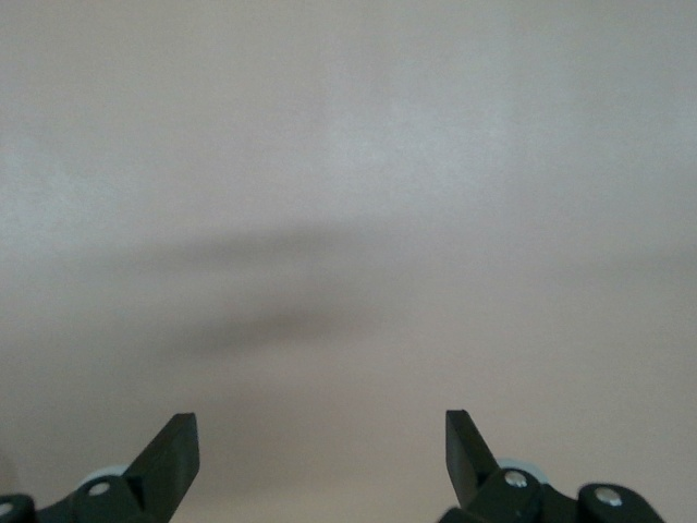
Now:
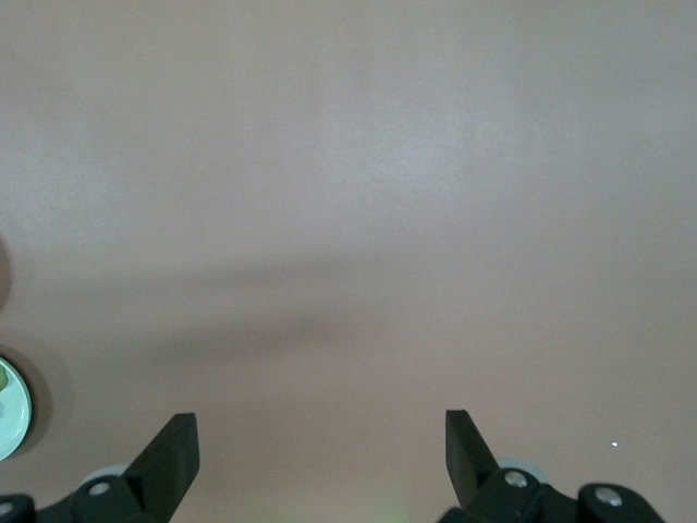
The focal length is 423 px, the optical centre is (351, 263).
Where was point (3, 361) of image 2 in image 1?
out of view
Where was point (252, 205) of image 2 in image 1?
[235, 256]
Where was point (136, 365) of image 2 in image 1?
[95, 461]
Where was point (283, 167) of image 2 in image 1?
[275, 205]
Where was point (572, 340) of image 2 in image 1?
[653, 414]
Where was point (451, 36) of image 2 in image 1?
[497, 24]
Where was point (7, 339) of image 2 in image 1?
out of view
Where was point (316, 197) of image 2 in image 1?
[320, 244]
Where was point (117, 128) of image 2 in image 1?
[51, 159]
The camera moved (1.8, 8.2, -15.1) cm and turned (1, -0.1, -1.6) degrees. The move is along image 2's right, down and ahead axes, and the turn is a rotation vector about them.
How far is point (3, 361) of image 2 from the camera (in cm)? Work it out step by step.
Match in image 1: out of view, so can't triangulate
Depth by eye ~ 64.3 cm
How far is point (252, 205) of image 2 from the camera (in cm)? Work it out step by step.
Match in image 1: (235, 256)
Lens distortion: small
With the camera's turn undone = (235, 256) rotated by (-1, 0.1, 1.6) degrees = (236, 260)
Disparity in y = 260 - 205 = 55 px
Pixels from centre = 260 - 263 = -3 px
Depth = (focal length * move down - pixels from centre * move ahead) / disparity = (423 * 8.2 - (-3) * (-15.1)) / 55 = (3468.6 - 45.3) / 55 = 3423.3 / 55 = 62.2 cm
